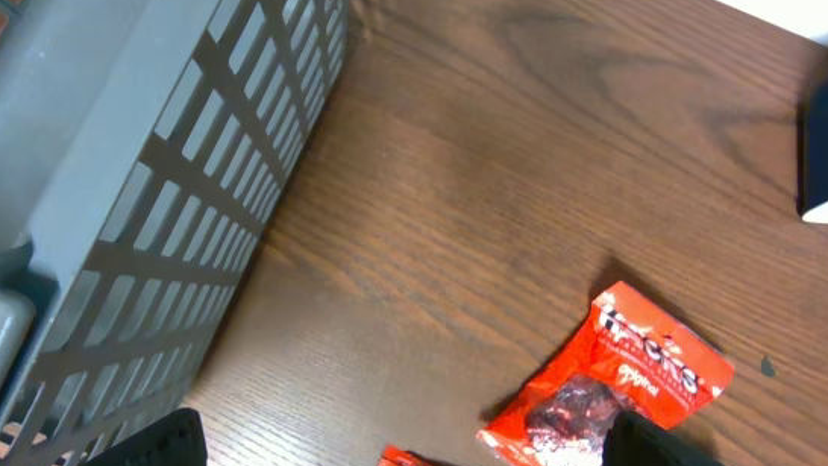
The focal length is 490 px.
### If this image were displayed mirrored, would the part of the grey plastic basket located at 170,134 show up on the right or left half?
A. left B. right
B. right

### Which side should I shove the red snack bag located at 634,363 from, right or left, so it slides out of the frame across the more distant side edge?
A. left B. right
B. right

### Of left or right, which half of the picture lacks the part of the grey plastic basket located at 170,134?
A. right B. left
A. right

